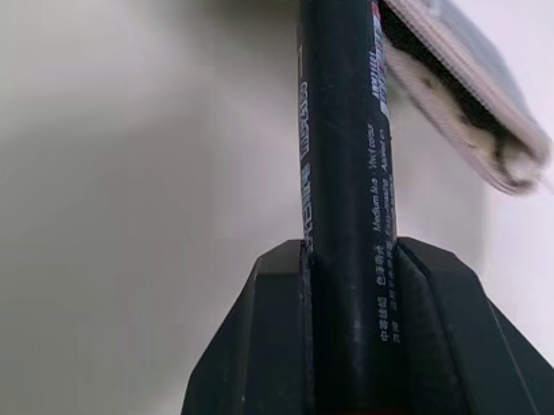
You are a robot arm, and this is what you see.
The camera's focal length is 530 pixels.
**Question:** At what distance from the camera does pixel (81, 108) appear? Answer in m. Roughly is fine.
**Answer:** It's about 0.14 m away.

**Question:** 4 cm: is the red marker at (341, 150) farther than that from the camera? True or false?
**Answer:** true

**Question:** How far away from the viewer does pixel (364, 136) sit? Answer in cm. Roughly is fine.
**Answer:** Looks like 10 cm.

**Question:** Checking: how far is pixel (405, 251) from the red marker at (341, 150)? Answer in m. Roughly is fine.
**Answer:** They're about 0.02 m apart.

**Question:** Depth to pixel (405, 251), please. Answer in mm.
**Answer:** The camera is 88 mm from pixel (405, 251).

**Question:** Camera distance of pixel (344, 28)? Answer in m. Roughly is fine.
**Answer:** It's 0.10 m away.

